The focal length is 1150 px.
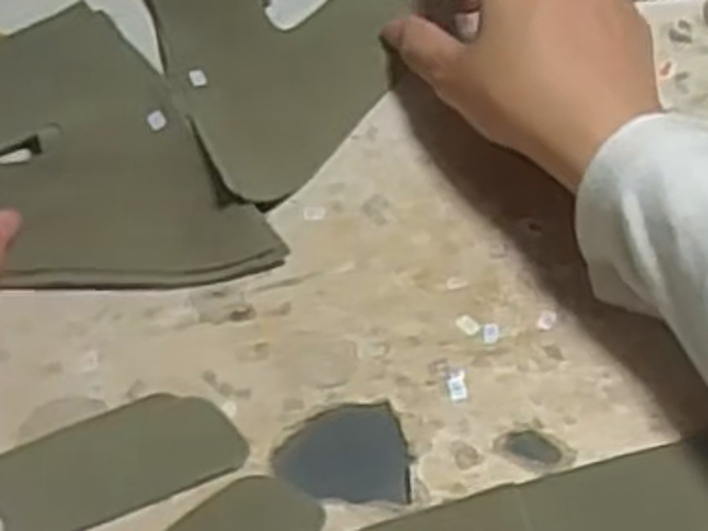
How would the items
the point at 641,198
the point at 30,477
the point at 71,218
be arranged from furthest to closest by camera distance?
the point at 71,218
the point at 30,477
the point at 641,198

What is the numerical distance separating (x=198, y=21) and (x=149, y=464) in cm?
18.3

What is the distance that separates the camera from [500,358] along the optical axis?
37.9cm

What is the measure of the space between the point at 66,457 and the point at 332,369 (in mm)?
90

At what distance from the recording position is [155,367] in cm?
38.6

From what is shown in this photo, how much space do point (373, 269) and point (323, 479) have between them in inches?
3.08

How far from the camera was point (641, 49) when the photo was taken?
388 millimetres

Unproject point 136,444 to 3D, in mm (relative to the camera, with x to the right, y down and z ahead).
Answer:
(-69, 57, 373)

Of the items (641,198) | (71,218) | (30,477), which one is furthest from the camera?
(71,218)

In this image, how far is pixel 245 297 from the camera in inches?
15.66

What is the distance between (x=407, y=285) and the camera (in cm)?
39.7

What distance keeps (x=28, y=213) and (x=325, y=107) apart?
0.382 feet

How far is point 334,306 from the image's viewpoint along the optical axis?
394 millimetres

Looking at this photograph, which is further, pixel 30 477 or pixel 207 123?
pixel 207 123

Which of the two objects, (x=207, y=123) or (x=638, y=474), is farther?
(x=207, y=123)

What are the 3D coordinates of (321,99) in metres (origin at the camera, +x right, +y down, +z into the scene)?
(-0.013, -0.064, 0.441)

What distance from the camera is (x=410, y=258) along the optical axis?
40.3 centimetres

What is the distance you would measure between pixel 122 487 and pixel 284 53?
7.12 inches

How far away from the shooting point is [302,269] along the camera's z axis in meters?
0.402

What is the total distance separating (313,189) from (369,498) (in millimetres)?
120

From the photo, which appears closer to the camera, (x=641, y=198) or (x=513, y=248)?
(x=641, y=198)

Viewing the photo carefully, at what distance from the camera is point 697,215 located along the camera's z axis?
0.327 meters

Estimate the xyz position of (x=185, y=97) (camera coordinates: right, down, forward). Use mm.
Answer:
(-64, -64, 436)
